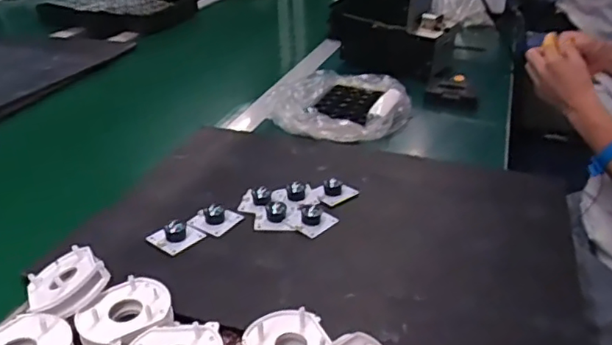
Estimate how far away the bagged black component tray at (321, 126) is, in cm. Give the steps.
Edges: (276, 100), (411, 112)
Physical span ≈ 20.7 cm
Apparent span = √((411 − 276)² + (112 − 100)²) = 136 px
Focal length ≈ 580 px
Distance from the camera = focal length × physical span / apparent span = 580 × 20.7 / 136 = 88.3 cm
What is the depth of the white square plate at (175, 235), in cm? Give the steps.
Edges: (145, 239), (206, 235)
Physical span ≈ 6.1 cm
Apparent span = √((206 − 145)² + (239 − 235)²) = 61 px
Distance from the camera = focal length × physical span / apparent span = 580 × 6.1 / 61 = 58.0 cm
